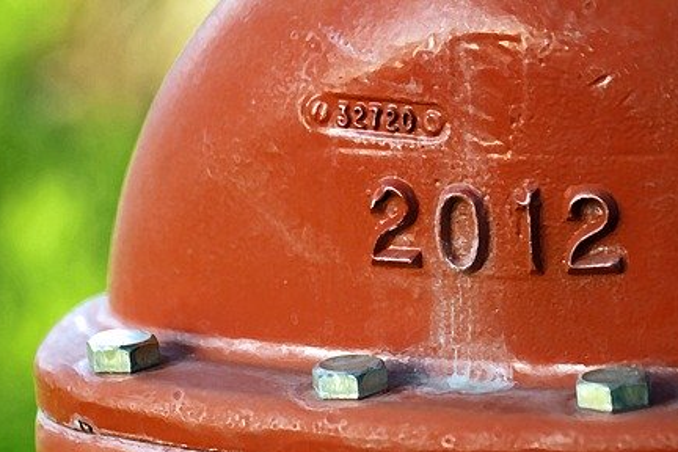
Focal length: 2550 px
Give the depth of the number 2012 relative to the camera. (Unit: centimetres) -> About 90.0 centimetres.
Need depth of the embossed serial number from the camera. (Unit: centimetres) -> About 91.5 centimetres.
Please compute the straight-line distance between the number 2012 seen at (479,242) and the embossed serial number seen at (374,116). (Unit: centimetres) -> About 6.1 centimetres.
At what distance from the camera does pixel (466,430) appear? (Unit: centimetres) -> About 86.6 centimetres.
What's the depth to pixel (619,206)? (Unit: centimetres) -> About 88.5 centimetres.
camera to pixel (669,87) distance pls
(Unit: centimetres) -> About 88.1 centimetres.
